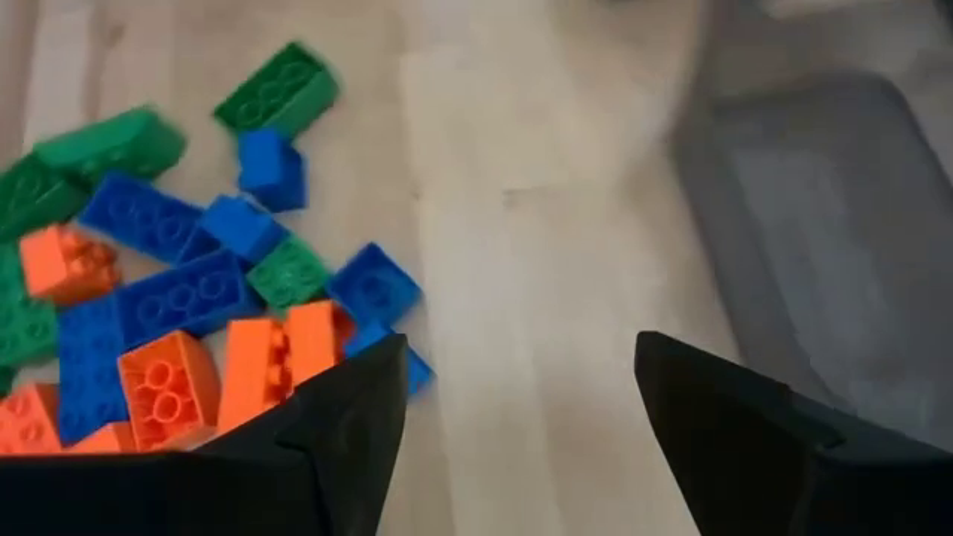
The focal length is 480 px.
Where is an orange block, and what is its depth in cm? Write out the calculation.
Position in the image: (70, 274)
Edges: (59, 225), (78, 301)
Apparent span = √((78 − 59)² + (301 − 225)²) = 78 px
Real span ≈ 3.9 cm
Depth = focal length × real span / apparent span = 480 × 3.9 / 78 = 24.0 cm
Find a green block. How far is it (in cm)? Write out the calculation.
Position in the image: (289, 91)
Edges: (256, 73), (304, 128)
Apparent span = √((304 − 256)² + (128 − 73)²) = 73 px
Real span ≈ 3.8 cm
Depth = focal length × real span / apparent span = 480 × 3.8 / 73 = 25.0 cm
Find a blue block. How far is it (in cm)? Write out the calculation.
Position in the image: (273, 180)
Edges: (241, 170), (304, 170)
Apparent span = 304 − 241 = 63 px
Real span ≈ 3.2 cm
Depth = focal length × real span / apparent span = 480 × 3.2 / 63 = 24.4 cm
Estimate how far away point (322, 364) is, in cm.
20.6
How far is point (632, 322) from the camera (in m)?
0.231
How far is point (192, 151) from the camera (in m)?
0.277
